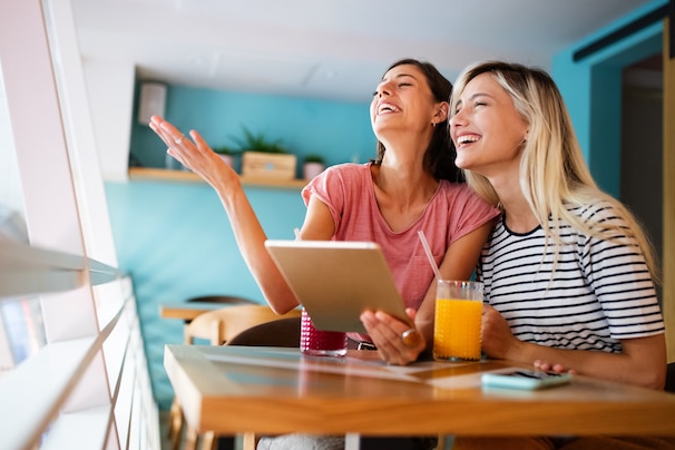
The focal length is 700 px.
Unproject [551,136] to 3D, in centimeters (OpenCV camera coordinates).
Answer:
(51, -21, 165)

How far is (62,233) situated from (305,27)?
363 cm

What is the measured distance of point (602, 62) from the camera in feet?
15.2

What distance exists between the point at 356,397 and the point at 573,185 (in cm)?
104

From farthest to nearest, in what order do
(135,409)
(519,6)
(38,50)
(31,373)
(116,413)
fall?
1. (519,6)
2. (135,409)
3. (116,413)
4. (38,50)
5. (31,373)

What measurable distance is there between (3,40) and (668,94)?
349 cm

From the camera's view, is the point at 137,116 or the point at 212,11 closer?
the point at 212,11

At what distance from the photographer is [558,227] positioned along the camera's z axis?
4.96 feet

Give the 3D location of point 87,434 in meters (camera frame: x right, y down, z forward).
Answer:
(-0.38, 0.32, 1.07)

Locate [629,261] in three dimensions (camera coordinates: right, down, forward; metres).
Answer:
(0.58, 0.07, 1.39)

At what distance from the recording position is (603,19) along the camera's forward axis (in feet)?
14.5

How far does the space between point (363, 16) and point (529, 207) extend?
9.98 ft

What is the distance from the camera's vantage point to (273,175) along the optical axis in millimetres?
5130

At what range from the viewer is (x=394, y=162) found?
185cm

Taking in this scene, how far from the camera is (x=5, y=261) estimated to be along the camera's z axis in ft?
1.96

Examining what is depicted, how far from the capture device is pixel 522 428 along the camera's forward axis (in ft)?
2.62

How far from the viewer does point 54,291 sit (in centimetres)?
86

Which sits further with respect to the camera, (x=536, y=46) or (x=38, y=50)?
(x=536, y=46)

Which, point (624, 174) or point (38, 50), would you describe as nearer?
point (38, 50)

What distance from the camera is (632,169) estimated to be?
5146 millimetres

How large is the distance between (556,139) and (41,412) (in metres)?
1.30

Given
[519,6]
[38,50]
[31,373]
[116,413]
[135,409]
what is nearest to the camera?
[31,373]

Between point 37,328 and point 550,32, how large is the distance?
151 inches
